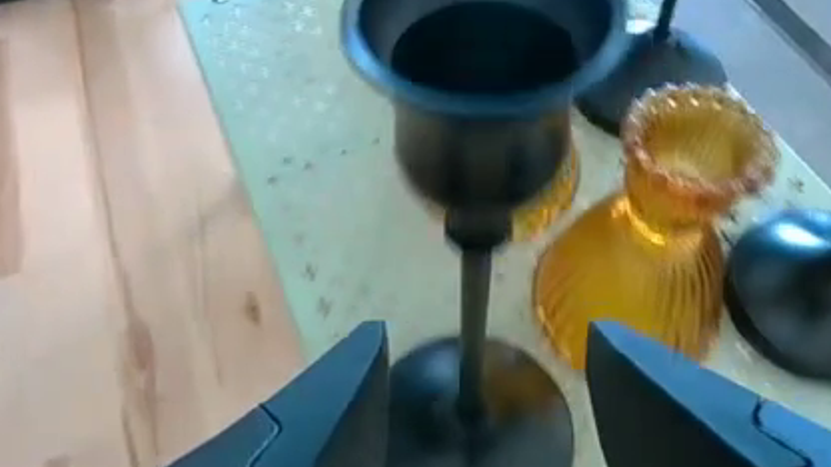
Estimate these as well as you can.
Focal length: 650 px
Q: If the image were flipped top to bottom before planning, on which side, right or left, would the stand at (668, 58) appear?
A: right
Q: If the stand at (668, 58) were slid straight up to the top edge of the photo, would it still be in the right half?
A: yes
